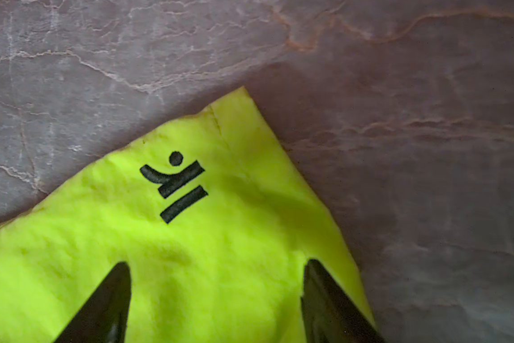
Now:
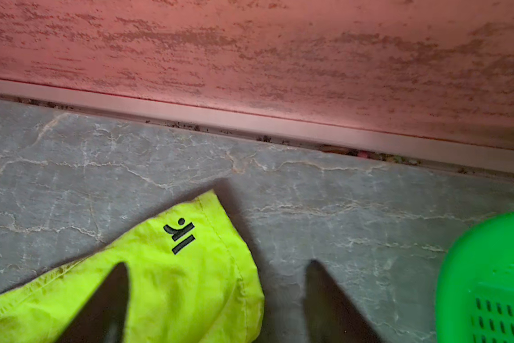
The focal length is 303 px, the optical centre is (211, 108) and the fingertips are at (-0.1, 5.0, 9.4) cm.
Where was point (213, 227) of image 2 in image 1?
[246, 170]
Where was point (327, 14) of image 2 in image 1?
out of view
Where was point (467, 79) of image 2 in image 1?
out of view
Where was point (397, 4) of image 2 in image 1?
out of view
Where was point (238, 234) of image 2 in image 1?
[307, 185]
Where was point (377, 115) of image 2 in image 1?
out of view
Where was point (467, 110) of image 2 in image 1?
out of view
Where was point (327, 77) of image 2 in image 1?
out of view
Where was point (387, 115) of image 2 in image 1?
out of view
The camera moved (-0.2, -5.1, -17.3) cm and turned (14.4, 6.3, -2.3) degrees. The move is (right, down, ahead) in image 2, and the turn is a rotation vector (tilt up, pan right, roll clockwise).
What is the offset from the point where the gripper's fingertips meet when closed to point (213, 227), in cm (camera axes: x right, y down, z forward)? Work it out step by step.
In image 1: (246, 170)
Lens distortion: small, but non-square pixels can throw off triangulation
Depth by eye: about 28.6 cm
Right of the camera: about 0.2 cm
Down from the camera: about 10.5 cm
From the fingertips = (right, down, depth) - fingertips = (0.2, 10.5, 28.6) - (-0.1, 5.0, 9.4) = (0.3, 5.5, 19.2) cm
Between the fingers? no
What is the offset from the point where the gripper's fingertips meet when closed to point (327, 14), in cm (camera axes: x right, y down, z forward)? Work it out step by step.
In image 1: out of view, so can't triangulate
Depth by eye: about 18.9 cm
Right of the camera: about 7.2 cm
Down from the camera: about -5.5 cm
From the fingertips = (right, down, depth) - fingertips = (7.2, -5.5, 18.9) - (-0.1, 5.0, 9.4) = (7.3, -10.5, 9.5) cm
Between the fingers? no
